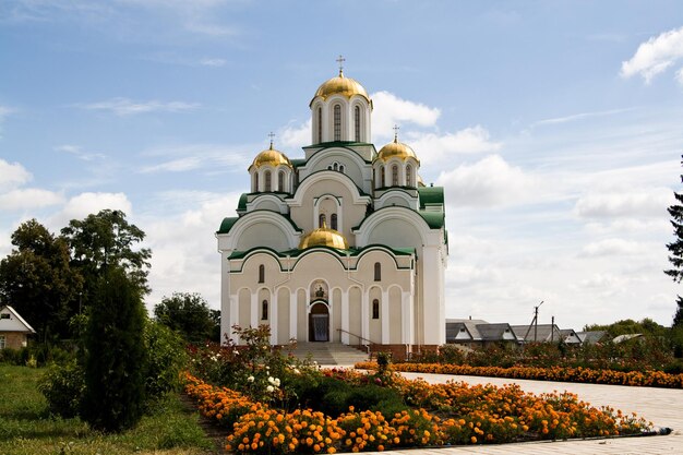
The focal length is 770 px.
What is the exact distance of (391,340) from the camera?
3456cm

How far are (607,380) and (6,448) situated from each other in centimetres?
1453

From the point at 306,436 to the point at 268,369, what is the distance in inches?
163

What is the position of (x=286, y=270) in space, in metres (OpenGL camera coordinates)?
(-2.54, -1.96, -35.47)

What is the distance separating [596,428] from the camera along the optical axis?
9.49 m

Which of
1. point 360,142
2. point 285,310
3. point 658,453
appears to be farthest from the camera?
point 360,142

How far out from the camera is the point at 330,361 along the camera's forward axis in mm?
31625

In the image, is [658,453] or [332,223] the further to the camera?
[332,223]

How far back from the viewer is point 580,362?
66.6 ft

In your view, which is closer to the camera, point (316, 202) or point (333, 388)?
point (333, 388)

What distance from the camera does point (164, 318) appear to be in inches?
504

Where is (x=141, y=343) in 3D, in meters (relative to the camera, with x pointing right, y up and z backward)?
(-2.49, -1.44, -9.57)

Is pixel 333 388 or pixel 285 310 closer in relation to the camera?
pixel 333 388

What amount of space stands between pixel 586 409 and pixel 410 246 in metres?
27.1

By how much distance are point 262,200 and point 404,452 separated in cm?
3267

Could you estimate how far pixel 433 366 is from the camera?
79.6ft

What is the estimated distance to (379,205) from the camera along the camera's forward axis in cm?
3969

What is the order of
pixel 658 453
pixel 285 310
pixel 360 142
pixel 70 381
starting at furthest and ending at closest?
1. pixel 360 142
2. pixel 285 310
3. pixel 70 381
4. pixel 658 453

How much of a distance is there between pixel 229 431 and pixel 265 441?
6.33 ft

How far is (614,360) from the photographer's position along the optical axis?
20.4 meters

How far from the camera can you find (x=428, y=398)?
39.7 feet

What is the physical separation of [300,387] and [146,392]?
2.46 meters

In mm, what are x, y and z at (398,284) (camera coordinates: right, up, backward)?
(2586, -2561, -34750)
